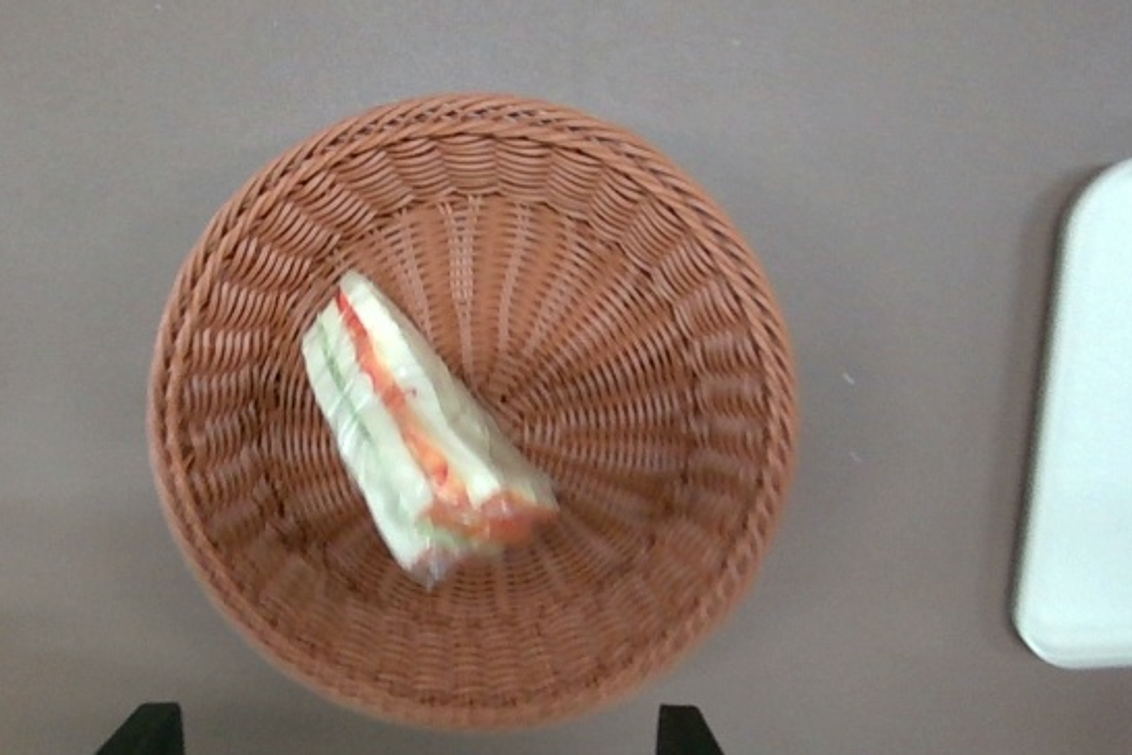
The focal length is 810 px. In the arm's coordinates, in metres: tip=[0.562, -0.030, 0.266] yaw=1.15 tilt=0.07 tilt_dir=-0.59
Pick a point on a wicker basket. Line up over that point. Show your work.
Wicker basket: at (571, 272)
Where the gripper would land: (455, 515)
Gap right in the picture ≈ 0.053 m
Gap up in the picture ≈ 0.085 m
Picture right, in the arm's axes = (cos(yaw), sin(yaw)) = (cos(1.15), sin(1.15)) = (0.408, 0.913)
Picture up, in the arm's axes = (-sin(yaw), cos(yaw)) = (-0.913, 0.408)
Move = gap right × picture right + gap up × picture up = 0.053 × (0.408, 0.913) + 0.085 × (-0.913, 0.408) = (-0.056, 0.083) m
Target = tip + move = (0.562, -0.030) + (-0.056, 0.083) = (0.506, 0.053) m
Length of the move = √((-0.056)² + 0.083²) = 0.100 m
Lined up before the move (within 0.02 m)? 0.100 ≥ 0.02, so no
